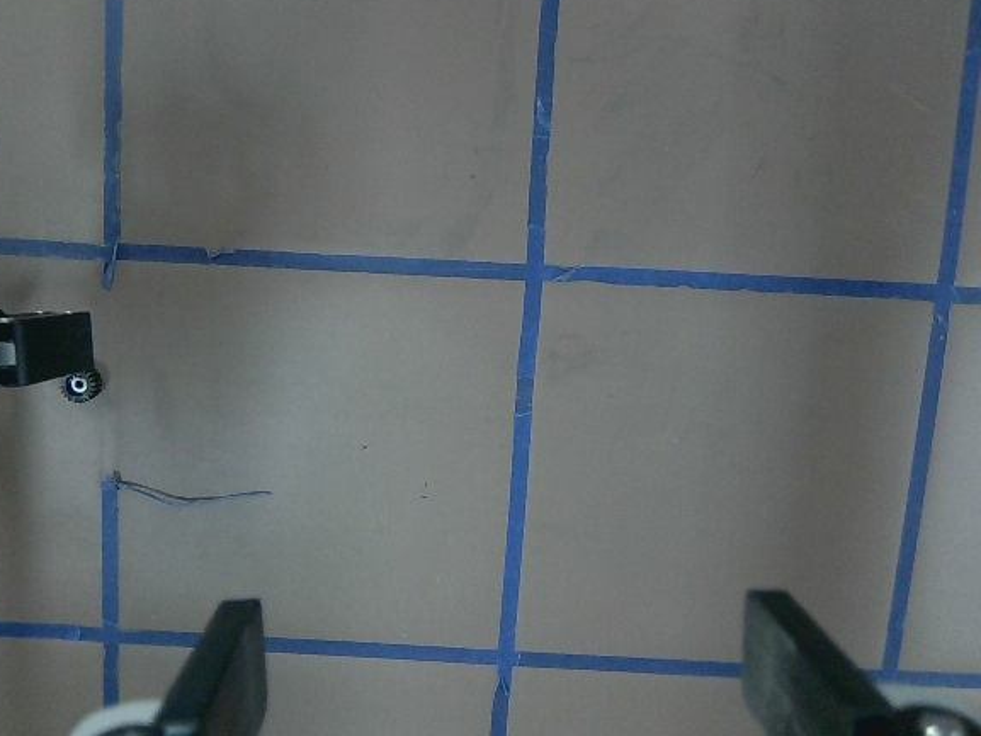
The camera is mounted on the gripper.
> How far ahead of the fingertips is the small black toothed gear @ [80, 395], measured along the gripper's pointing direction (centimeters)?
Estimated 30 cm.
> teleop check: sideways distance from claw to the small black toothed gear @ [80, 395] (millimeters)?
It comes to 225 mm left.
